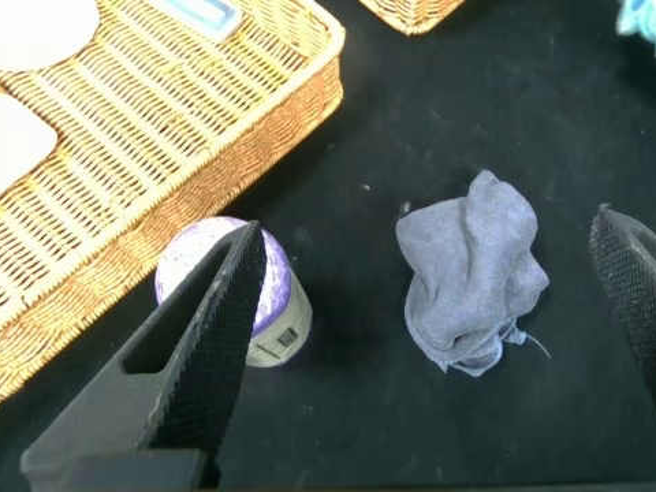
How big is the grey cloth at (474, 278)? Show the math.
Actual span: about 11.3 cm
Edges: (432, 205), (512, 342)
Apparent span = sqrt((512 - 432)^2 + (342 - 205)^2) = 159 px
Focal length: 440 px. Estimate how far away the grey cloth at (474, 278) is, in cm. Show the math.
Distance = focal length * actual span / apparent span = 440 * 11.3 / 159 = 31.3 cm
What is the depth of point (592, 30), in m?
0.432
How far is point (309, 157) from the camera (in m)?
0.353
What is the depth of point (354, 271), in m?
0.323
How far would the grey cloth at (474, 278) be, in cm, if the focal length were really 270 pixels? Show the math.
Distance = focal length * actual span / apparent span = 270 * 11.3 / 159 = 19.2 cm
